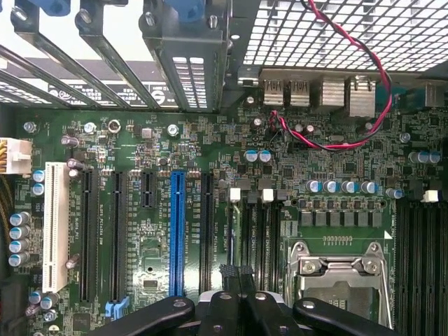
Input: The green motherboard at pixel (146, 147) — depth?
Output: 0.197 meters
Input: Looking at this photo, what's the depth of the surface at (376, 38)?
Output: 0.126 meters
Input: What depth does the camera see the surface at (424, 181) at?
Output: 0.205 meters
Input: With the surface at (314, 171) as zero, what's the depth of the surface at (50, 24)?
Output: -0.113 meters
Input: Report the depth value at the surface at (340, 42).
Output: 0.131 meters
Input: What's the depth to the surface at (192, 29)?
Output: 0.089 meters
